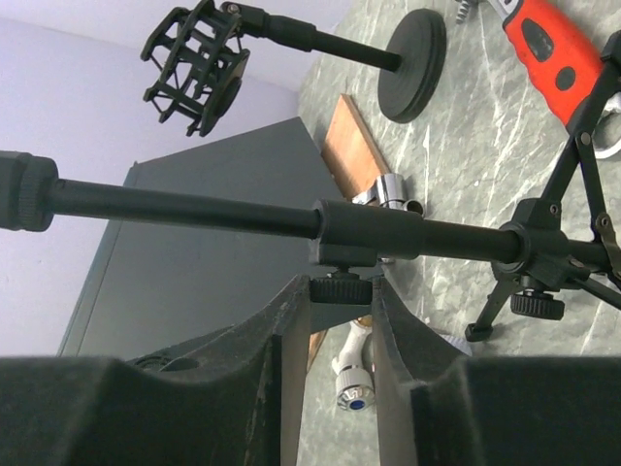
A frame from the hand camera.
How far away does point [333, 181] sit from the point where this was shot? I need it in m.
0.514

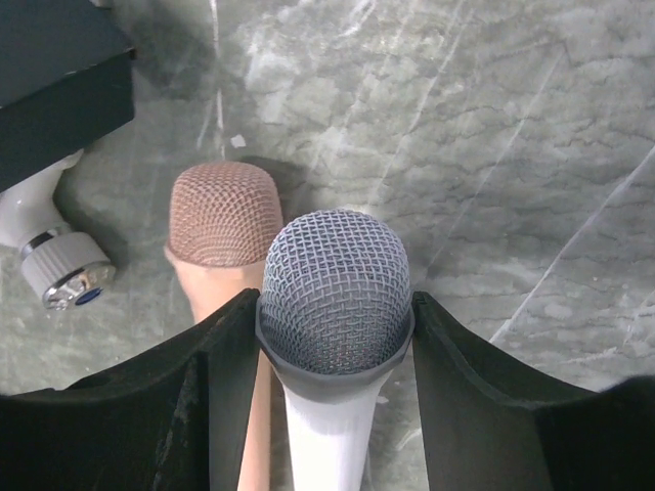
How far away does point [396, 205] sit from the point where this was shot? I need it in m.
0.181

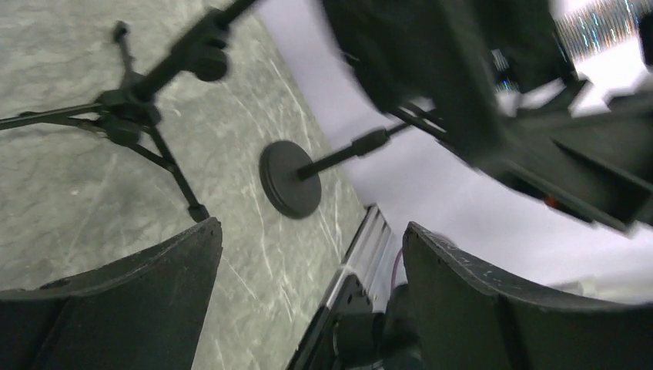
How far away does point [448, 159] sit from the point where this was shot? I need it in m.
0.568

